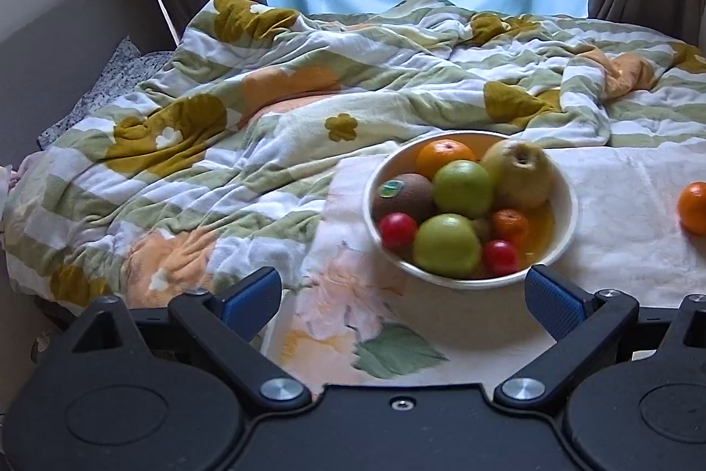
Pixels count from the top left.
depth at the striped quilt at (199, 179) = 77.0 cm.
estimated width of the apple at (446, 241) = 5.2 cm.
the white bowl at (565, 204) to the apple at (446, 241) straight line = 12.7 cm.
